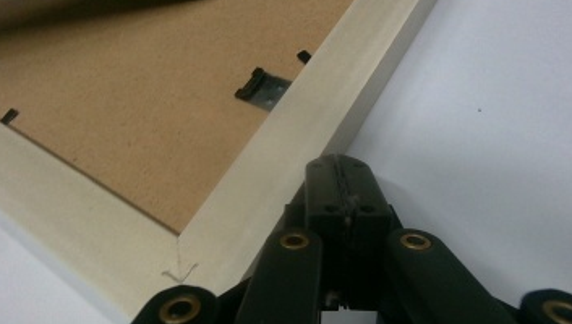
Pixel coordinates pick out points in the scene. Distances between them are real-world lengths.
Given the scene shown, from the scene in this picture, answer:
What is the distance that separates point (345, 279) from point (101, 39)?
0.600ft

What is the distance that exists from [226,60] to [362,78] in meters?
0.074

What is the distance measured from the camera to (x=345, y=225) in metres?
0.074

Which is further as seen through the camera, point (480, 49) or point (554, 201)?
point (480, 49)

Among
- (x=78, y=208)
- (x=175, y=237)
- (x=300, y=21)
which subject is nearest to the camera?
(x=175, y=237)

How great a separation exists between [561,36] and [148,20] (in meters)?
0.188

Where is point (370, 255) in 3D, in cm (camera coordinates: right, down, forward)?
(1.8, 2.0, 7.5)

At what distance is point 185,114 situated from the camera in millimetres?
143

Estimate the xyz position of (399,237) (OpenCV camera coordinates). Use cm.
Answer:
(2.3, 1.5, 7.1)

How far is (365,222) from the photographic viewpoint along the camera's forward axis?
72 mm

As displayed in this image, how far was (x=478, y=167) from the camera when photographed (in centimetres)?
11.1

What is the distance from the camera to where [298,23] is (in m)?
0.158

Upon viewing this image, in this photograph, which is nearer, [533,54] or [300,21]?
[533,54]

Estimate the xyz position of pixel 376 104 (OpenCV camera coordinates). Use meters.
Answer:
(0.034, -0.022, 0.131)

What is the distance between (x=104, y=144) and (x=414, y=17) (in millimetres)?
134

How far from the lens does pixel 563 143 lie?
10.9 cm

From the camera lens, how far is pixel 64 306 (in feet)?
0.378

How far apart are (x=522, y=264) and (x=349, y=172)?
0.186 ft

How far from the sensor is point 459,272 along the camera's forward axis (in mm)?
60

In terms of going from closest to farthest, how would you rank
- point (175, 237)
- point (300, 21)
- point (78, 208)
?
point (175, 237) < point (78, 208) < point (300, 21)

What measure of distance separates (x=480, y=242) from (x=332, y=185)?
5.2cm

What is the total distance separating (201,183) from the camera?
11.2 cm
